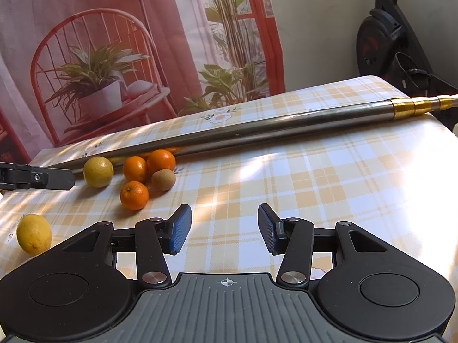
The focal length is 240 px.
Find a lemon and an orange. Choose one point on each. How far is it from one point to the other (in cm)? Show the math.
Lemon: at (99, 169), depth ≈ 30.4 cm
Orange: at (134, 195), depth ≈ 25.6 cm
Difference in the image plane ≈ 7.9 cm
Depth difference = 30.4 - 25.6 = 4.8 cm
Distance = sqrt(difference in the image plane^2 + depth difference^2) = sqrt(7.9^2 + 4.8^2) = 9.2 cm
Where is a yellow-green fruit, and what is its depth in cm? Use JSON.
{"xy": [33, 235], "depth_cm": 21.2}
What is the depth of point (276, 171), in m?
0.260
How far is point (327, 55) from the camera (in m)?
1.189
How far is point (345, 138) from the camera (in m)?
0.272
